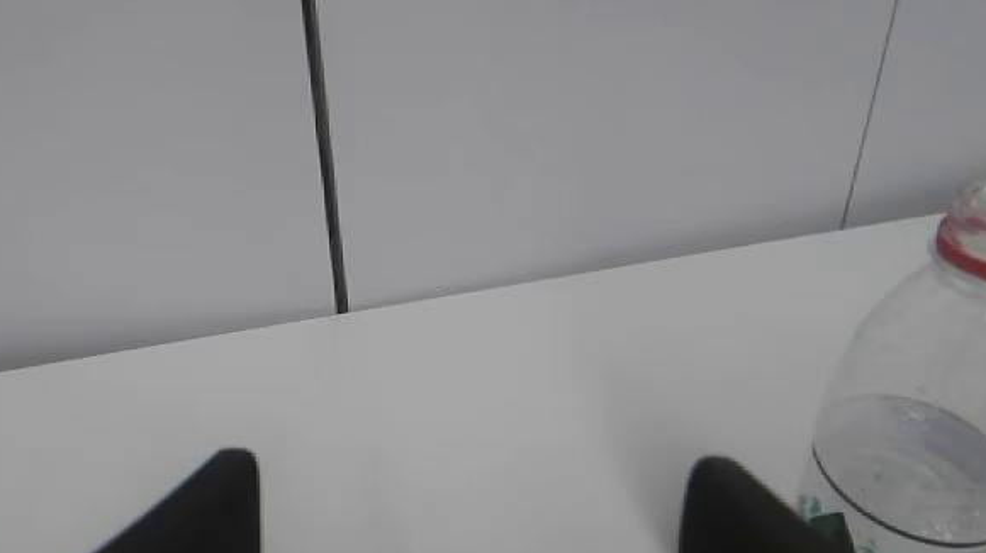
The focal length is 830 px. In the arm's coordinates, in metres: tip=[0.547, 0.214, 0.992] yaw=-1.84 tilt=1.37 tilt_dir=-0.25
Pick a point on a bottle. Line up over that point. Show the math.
Bottle: pixel (922, 452)
Where the gripper would land: below the image
Error right in the image ≈ 0.124 m
Error up in the image ≈ 0.092 m
Image right, in the arm's axes = (cos(yaw), sin(yaw)) = (cos(-1.84), sin(-1.84)) = (-0.266, -0.964)
Image up, in the arm's axes = (-sin(yaw), cos(yaw)) = (0.964, -0.266)
Move = error right × image right + error up × image up = 0.124 × (-0.266, -0.964) + 0.092 × (0.964, -0.266) = (0.056, -0.144) m
Goal = tip + move = (0.547, 0.214) + (0.056, -0.144) = (0.603, 0.070) m
Distance to move = √(0.056² + (-0.144)²) = 0.155 m
Lined up before the move (within 0.02 m)? 0.155 ≥ 0.02, so no
